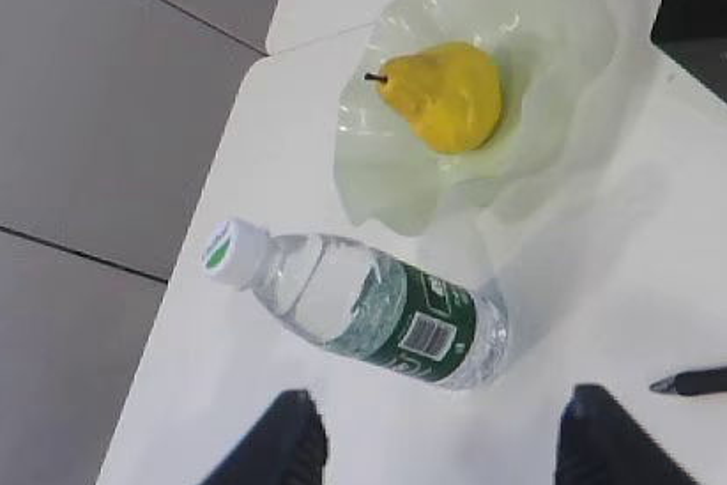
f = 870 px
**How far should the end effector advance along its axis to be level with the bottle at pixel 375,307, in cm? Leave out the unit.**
29

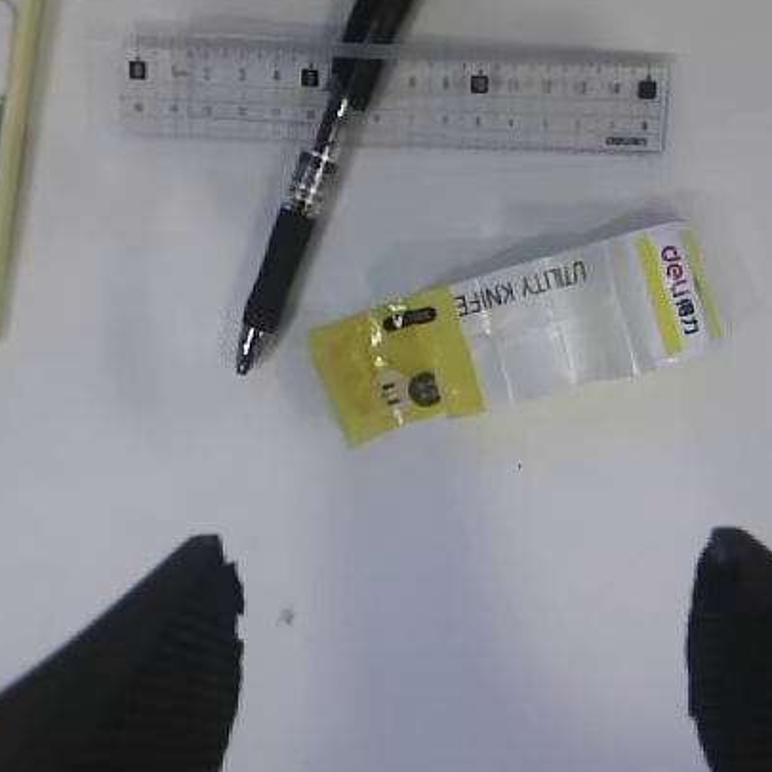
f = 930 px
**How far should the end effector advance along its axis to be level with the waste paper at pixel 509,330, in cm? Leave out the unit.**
15

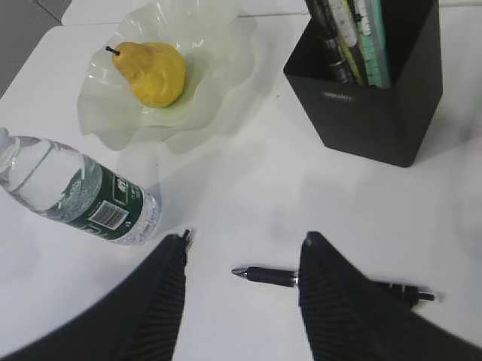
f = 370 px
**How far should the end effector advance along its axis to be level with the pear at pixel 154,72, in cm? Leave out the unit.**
31

